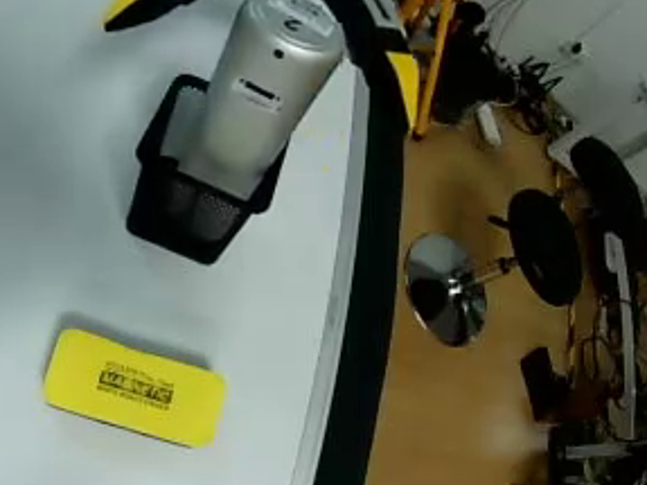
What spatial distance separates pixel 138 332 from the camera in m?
0.295

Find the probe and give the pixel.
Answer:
[267,86]

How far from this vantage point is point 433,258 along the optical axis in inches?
63.14

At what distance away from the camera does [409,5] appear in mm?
1767

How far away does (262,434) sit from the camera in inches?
12.22

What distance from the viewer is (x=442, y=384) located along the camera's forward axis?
1.430m

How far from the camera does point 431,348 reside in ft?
4.789

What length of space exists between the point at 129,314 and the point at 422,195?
1.524m

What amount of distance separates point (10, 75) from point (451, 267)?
1.502 meters

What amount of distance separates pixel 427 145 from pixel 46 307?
1.750 metres

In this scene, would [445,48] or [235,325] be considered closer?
[235,325]

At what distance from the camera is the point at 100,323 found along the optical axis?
0.285 meters

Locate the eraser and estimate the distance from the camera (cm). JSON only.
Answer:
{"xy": [136, 386], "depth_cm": 25.6}

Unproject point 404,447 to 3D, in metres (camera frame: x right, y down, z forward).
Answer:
(0.260, 0.571, 1.278)

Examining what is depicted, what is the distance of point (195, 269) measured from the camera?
33.3 centimetres

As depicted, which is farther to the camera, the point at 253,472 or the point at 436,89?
the point at 436,89

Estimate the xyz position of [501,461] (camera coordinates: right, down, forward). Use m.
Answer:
(0.661, 0.701, 1.448)

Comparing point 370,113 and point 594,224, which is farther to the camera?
point 594,224

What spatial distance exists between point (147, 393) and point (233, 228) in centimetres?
11.4
